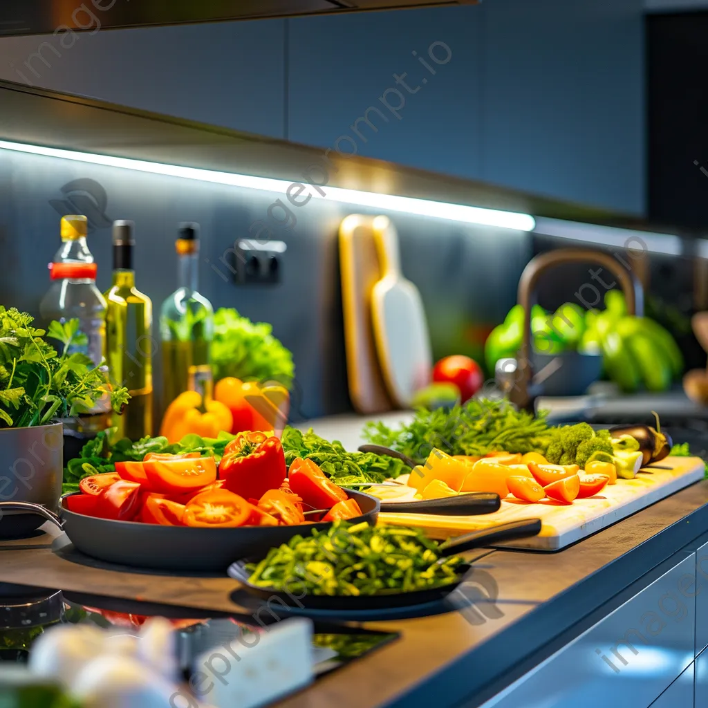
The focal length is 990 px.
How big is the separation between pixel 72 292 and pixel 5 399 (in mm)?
416

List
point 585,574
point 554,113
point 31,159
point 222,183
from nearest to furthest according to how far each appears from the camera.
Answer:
point 585,574 < point 31,159 < point 222,183 < point 554,113

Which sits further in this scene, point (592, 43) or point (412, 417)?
point (592, 43)

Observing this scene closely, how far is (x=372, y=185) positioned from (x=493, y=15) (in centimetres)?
52

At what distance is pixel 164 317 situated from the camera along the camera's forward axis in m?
1.76

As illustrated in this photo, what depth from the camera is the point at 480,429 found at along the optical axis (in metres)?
1.59

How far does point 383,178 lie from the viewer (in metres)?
2.20

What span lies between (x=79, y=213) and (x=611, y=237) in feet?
8.08

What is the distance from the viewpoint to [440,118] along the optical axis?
7.18 ft

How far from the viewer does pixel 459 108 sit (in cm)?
227

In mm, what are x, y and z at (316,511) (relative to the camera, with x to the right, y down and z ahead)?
(-40, 167, 1050)

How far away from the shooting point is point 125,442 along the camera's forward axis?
1336 millimetres

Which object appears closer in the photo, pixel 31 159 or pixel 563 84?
pixel 31 159

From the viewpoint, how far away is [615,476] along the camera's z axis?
1.42 metres

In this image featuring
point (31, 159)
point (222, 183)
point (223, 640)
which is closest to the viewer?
point (223, 640)

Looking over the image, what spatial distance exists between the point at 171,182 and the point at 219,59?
0.45 metres

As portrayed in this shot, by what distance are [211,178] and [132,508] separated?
113 cm

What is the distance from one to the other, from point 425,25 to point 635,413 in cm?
112

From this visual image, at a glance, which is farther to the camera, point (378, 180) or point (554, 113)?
point (554, 113)

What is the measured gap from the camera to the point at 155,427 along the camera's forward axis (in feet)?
5.73

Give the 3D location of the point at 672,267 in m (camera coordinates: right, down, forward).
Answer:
(1.24, -0.33, 3.85)

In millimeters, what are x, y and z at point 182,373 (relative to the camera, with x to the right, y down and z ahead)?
(-299, 33, 1724)

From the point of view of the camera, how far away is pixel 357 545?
0.84 meters
